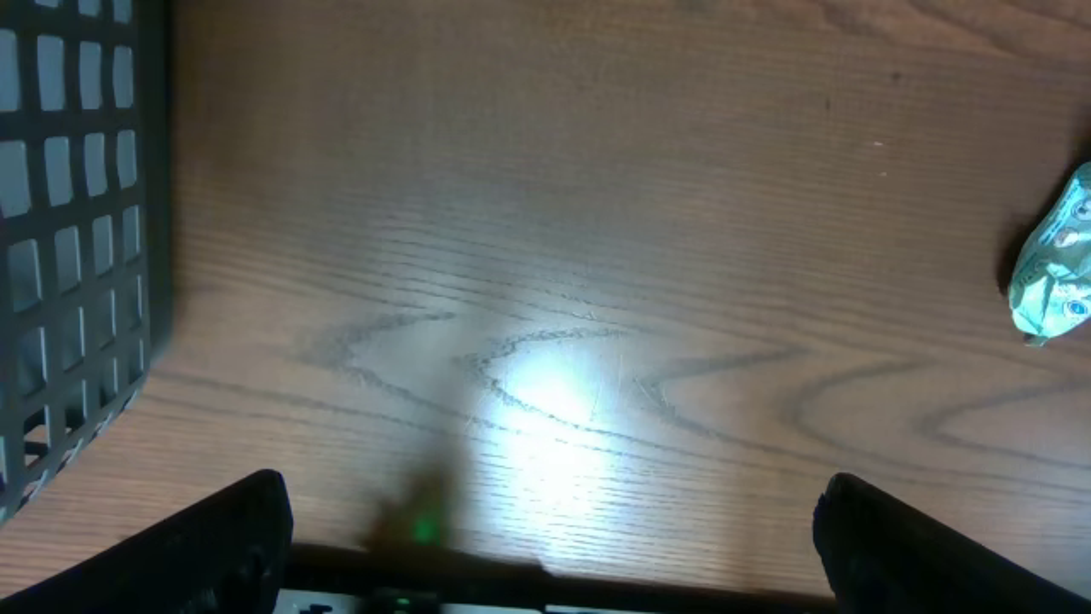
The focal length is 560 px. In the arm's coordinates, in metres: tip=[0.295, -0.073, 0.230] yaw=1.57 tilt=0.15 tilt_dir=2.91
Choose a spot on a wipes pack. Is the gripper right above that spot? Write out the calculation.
Wipes pack: pixel (1057, 256)
Going straight down, the gripper lands at: (534, 238)
Error right in the image ≈ 0.295 m
Error up in the image ≈ -0.003 m
Image right, in the arm's axes = (cos(yaw), sin(yaw)) = (cos(1.57), sin(1.57)) = (0.001, 1.000)
Image up, in the arm's axes = (-sin(yaw), cos(yaw)) = (-1.000, 0.001)
Move = error right * image right + error up * image up = 0.295 * (0.001, 1.000) + (-0.003) * (-1.000, 0.001) = (0.003, 0.295) m
Target = tip + move = (0.295, -0.073) + (0.003, 0.295) = (0.298, 0.222) m
Distance to move = sqrt(0.003^2 + 0.295^2) = 0.295 m
Lined up (within 0.02 m)? 0.295 >= 0.02, so no
